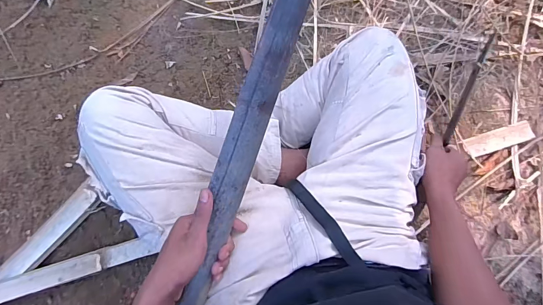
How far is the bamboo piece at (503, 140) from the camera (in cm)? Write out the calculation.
Endpoints: (465, 151), (531, 128)
Actual span: about 15.2 cm
Span in pixels = sqrt((531 - 465)^2 + (151 - 128)^2) = 70 px
Focal length: about 340 px
Depth = focal length * actual span / span in pixels = 340 * 15.2 / 70 = 73.8 cm
